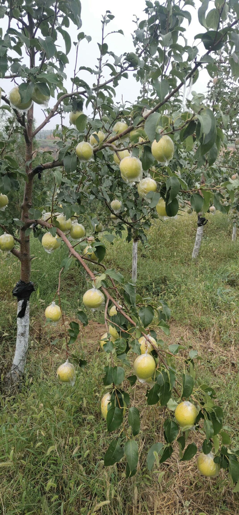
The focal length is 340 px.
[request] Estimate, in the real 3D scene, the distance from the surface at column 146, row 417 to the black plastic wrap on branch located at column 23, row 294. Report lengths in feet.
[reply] ~2.8 feet
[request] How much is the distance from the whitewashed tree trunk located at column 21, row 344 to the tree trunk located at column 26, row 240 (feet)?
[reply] ~1.9 feet
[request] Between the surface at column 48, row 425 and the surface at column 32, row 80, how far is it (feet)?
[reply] ~4.5 feet
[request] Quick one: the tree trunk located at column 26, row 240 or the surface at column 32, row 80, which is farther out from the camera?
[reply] the tree trunk located at column 26, row 240
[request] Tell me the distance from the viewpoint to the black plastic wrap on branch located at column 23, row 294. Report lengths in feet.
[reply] ~5.5 feet
